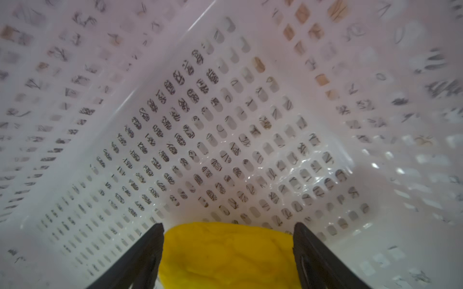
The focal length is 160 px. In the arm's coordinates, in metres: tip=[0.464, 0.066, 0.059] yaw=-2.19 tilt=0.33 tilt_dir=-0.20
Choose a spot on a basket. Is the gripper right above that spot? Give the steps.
Basket: pixel (269, 113)
Going straight down, the gripper lands at: (234, 196)
Offset right in the picture ≈ 0.026 m
Offset up in the picture ≈ 0.064 m
Picture right, in the arm's axes = (cos(yaw), sin(yaw)) = (cos(-2.19), sin(-2.19)) = (-0.580, -0.814)
Picture up, in the arm's axes = (-sin(yaw), cos(yaw)) = (0.814, -0.580)
Move = offset right × picture right + offset up × picture up = 0.026 × (-0.580, -0.814) + 0.064 × (0.814, -0.580) = (0.037, -0.058) m
Target = tip + move = (0.464, 0.066) + (0.037, -0.058) = (0.501, 0.008) m
Length of the move = √(0.037² + (-0.058)²) = 0.069 m
Lined up (within 0.02 m)? 0.069 ≥ 0.02, so no
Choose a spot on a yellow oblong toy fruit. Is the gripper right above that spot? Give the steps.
Yellow oblong toy fruit: pixel (214, 255)
Going straight down, the gripper lands at: (234, 196)
Offset right in the picture ≈ -0.008 m
Offset up in the picture ≈ -0.017 m
Picture right, in the arm's axes = (cos(yaw), sin(yaw)) = (cos(-2.19), sin(-2.19)) = (-0.580, -0.814)
Picture up, in the arm's axes = (-sin(yaw), cos(yaw)) = (0.814, -0.580)
Move = offset right × picture right + offset up × picture up = -0.008 × (-0.580, -0.814) + (-0.017) × (0.814, -0.580) = (-0.009, 0.016) m
Target = tip + move = (0.464, 0.066) + (-0.009, 0.016) = (0.455, 0.082) m
Length of the move = √((-0.009)² + 0.016²) = 0.018 m
Lined up (within 0.02 m)? 0.018 < 0.02, so yes
